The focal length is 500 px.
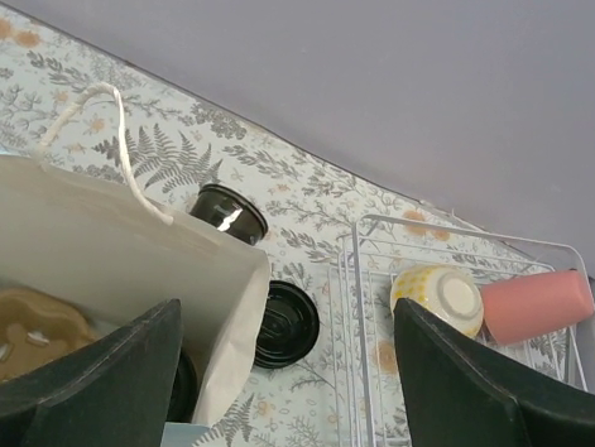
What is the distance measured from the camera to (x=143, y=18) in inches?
25.07

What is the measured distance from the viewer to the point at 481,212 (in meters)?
0.717

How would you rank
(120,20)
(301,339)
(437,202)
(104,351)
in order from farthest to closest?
(437,202)
(120,20)
(301,339)
(104,351)

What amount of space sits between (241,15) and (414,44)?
20.4 cm

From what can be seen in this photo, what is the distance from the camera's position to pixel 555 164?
0.620 meters

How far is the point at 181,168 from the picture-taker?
624 mm

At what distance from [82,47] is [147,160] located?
19.9 cm

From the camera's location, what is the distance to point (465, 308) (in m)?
0.551

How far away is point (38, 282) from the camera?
16.78 inches

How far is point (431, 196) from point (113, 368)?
0.672m

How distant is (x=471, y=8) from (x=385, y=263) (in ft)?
1.010

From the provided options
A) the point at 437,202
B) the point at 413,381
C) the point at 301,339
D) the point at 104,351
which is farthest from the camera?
the point at 437,202

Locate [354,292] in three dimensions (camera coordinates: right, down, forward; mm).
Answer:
(70, 86, 612)

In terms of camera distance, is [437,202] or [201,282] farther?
[437,202]

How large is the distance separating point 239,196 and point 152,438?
416 mm

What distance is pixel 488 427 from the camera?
0.254 feet

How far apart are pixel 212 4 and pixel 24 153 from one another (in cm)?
28.0

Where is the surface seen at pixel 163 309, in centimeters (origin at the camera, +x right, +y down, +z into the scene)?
(-3.6, 2.3, 13.2)

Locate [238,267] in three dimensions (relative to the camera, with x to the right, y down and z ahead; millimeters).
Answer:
(-39, 29, 323)

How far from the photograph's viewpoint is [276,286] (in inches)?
20.85

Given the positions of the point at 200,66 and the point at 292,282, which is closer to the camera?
the point at 292,282

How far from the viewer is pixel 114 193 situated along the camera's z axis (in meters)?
0.293

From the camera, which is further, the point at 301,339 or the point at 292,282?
the point at 292,282
